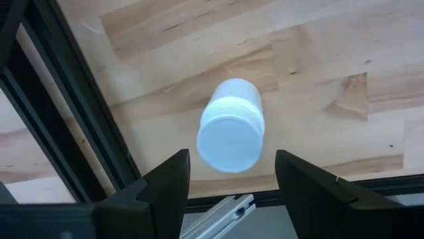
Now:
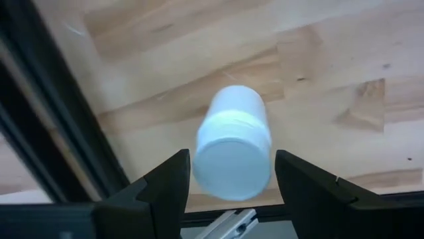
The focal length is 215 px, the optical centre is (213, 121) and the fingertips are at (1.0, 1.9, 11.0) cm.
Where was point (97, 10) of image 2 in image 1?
[114, 11]
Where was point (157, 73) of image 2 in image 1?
[165, 67]
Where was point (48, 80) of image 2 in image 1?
[69, 72]
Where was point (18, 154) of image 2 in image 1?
[39, 141]
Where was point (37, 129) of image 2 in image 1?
[57, 120]
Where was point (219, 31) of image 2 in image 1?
[221, 30]
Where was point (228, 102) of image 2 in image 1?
[228, 91]
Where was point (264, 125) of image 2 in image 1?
[259, 111]
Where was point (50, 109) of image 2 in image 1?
[70, 99]
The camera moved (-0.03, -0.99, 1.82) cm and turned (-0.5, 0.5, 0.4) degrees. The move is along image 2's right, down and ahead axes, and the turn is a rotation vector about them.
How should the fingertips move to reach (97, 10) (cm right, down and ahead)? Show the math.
Same point in image 1: (114, 11)
Lens distortion: small
With the camera's turn undone = (114, 11) rotated by (0.5, -0.5, -0.4) degrees = (110, 9)
Disparity in x = 110 − 97 = 13 px
Pixels from centre = 110 − 213 = -103 px
Depth = (focal length × move right − pixels from centre × move ahead) ÷ disparity = (215 × (-0.03) − (-103) × 1.82) ÷ 13 = (-6.45 − (-187.46)) ÷ 13 = 181.01 ÷ 13 = 13.9 cm
Right of the camera = (x − centre x) × depth ÷ focal length = (97 − 213) × 13.9 ÷ 215 = -7.5 cm
Down from the camera = (y − centre y) × depth ÷ focal length = (10 − 121) × 13.9 ÷ 215 = -7.2 cm
Offset = (right, down, depth) − fingertips = (-7.5, -7.2, 13.9) − (1.0, 1.9, 11.0) = (-8.5, -9.1, 2.9) cm
Is that point where the fingertips would close? no
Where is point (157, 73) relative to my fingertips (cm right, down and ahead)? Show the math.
Same point in image 1: (165, 67)
Lens distortion: small
With the camera's turn undone = (165, 67) rotated by (0.5, -0.5, -0.4) degrees = (163, 65)
Disparity in y = 65 − 73 = -8 px, too small to triangulate
Estimated depth ≈ 15.2 cm
Right of the camera = (x − centre x) × depth ÷ focal length = (157 − 213) × 15.2 ÷ 215 = -4.0 cm
Down from the camera = (y − centre y) × depth ÷ focal length = (73 − 121) × 15.2 ÷ 215 = -3.4 cm
Offset = (right, down, depth) − fingertips = (-4.0, -3.4, 15.2) − (1.0, 1.9, 11.0) = (-5.0, -5.3, 4.2) cm
Is that point where the fingertips would close? no
